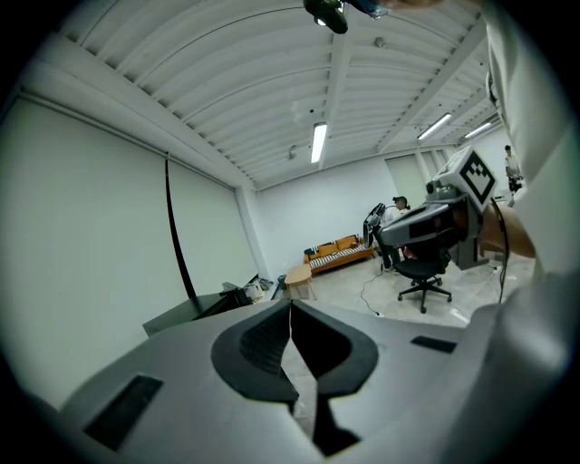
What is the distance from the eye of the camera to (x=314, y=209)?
387.8 centimetres

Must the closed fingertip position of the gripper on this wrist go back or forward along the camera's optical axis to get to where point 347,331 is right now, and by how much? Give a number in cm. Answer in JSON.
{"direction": "back", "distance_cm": 5.0}

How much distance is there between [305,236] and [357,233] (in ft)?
5.04

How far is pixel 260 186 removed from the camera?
12.809 feet

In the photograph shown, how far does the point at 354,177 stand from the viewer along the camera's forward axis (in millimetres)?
3728

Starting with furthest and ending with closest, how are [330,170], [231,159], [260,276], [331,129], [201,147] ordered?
[330,170]
[260,276]
[231,159]
[331,129]
[201,147]

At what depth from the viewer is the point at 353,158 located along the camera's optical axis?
3.58 metres

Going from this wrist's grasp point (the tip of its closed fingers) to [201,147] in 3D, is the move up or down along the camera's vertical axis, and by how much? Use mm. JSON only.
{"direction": "up", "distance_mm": 1276}

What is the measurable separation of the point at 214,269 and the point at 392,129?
15.443 ft

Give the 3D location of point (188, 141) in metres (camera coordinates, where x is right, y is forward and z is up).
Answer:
(-1.326, 1.352, 1.158)

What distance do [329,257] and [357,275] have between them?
88.3 centimetres

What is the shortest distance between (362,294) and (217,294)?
2142 millimetres

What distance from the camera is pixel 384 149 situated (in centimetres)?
343.6

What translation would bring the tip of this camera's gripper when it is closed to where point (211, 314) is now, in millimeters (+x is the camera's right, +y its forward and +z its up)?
(-365, 408, -334)

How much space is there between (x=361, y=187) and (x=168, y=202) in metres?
4.42

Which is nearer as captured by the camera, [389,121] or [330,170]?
[389,121]

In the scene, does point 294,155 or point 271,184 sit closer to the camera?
point 294,155

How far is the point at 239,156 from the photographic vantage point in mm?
2414

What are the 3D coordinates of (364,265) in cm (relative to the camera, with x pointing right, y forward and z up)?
(184.3, 302.3, -86.0)

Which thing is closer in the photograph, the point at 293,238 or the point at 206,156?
the point at 206,156

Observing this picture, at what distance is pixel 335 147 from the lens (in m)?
3.06

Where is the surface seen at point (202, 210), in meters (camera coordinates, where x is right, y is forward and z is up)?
(-1.262, 1.779, 0.281)

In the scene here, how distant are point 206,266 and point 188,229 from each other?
0.51 metres

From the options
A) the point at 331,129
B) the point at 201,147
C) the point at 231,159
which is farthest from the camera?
the point at 231,159

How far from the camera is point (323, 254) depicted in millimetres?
3666

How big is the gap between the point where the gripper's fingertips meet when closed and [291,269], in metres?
3.13

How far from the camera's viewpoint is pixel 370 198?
3.69m
